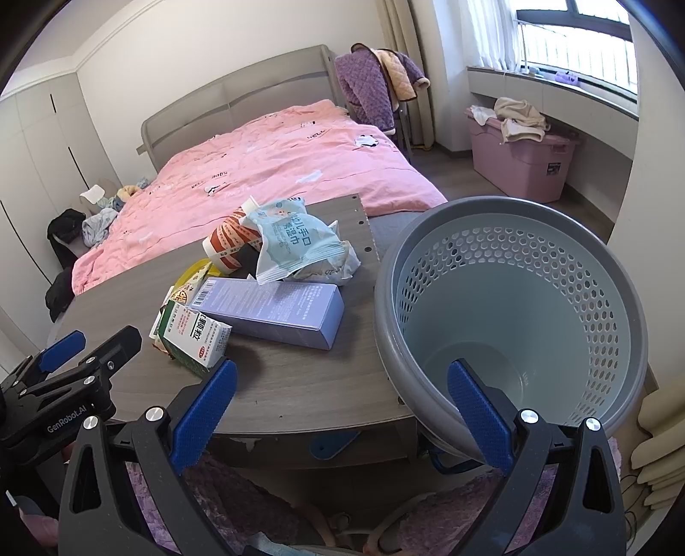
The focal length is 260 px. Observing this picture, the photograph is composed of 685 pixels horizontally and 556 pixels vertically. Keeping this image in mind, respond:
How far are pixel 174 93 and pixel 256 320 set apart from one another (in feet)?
8.910

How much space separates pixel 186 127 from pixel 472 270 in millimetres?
2562

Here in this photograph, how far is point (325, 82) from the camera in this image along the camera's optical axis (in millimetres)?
1689

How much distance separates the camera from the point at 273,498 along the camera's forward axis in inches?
15.98

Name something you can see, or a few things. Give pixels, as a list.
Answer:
- grey perforated plastic basket (591, 282)

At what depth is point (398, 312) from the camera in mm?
203

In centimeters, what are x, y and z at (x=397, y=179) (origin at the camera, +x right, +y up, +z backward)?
(13.1, 25.6, -58.0)

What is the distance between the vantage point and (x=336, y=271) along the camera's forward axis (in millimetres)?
233

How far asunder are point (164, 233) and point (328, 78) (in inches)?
75.46

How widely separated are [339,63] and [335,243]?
151.5 cm

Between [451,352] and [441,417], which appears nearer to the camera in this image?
[441,417]

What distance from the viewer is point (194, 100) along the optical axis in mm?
1610

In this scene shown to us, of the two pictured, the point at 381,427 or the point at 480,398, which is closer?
the point at 480,398

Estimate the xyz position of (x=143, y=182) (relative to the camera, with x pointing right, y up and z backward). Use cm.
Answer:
(-212.7, 111.2, -203.4)

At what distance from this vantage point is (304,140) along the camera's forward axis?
3.129 feet

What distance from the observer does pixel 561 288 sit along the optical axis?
241 millimetres

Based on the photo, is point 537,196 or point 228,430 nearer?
point 228,430

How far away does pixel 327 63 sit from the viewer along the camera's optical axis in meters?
1.583
